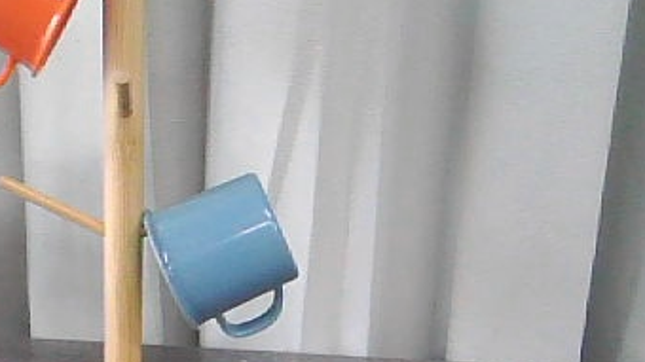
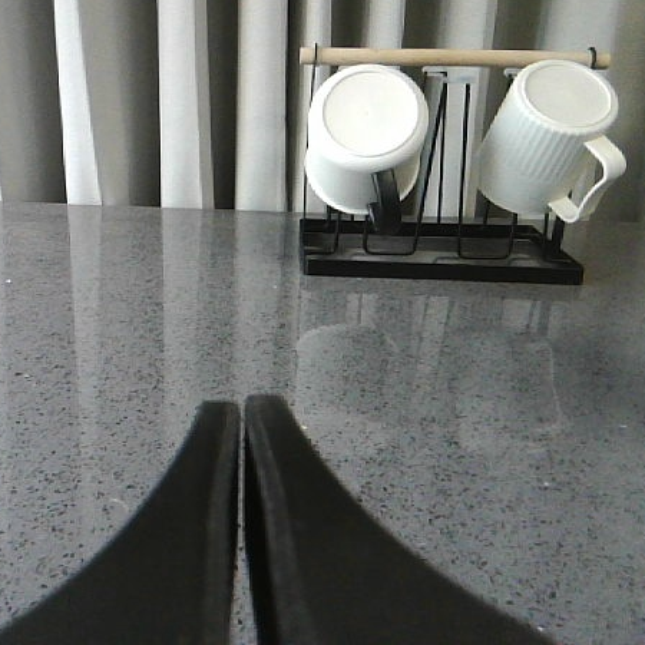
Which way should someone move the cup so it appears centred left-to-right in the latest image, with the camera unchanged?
Left.
